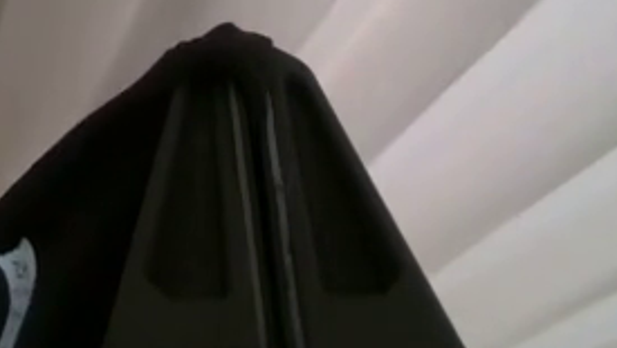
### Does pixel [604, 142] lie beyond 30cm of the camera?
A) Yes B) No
A

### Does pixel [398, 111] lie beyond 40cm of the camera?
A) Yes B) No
A

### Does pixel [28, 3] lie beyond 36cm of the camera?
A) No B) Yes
B

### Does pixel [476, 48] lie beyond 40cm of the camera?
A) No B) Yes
B

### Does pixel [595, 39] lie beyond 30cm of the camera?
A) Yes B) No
A

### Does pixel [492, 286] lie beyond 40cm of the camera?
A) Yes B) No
A

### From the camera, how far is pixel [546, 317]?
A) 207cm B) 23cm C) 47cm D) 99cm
D

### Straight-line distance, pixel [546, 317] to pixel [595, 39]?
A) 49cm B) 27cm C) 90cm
A

